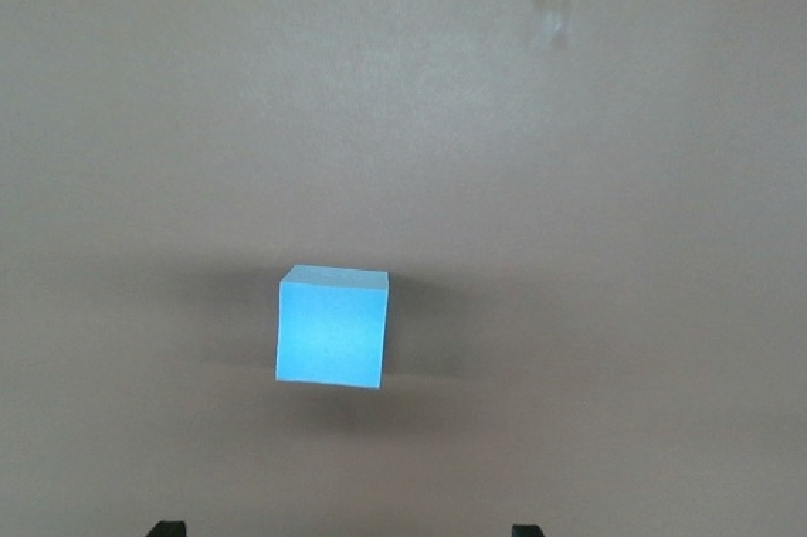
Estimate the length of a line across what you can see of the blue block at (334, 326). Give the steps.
Physical size ≈ 6.0 cm
Opposite edges: (279, 322), (386, 330)
Apparent size = √((386 - 279)² + (330 - 322)²) = 107 px
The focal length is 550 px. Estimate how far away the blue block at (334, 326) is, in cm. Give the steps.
Depth = focal length · physical size / apparent size = 550 · 6.0 / 107 = 30.8 cm
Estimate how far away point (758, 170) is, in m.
0.351
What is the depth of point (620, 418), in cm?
40.3
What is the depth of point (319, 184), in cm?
35.0
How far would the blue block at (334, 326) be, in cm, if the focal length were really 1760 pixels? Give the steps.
Depth = focal length · physical size / apparent size = 1760 · 6.0 / 107 = 98.7 cm
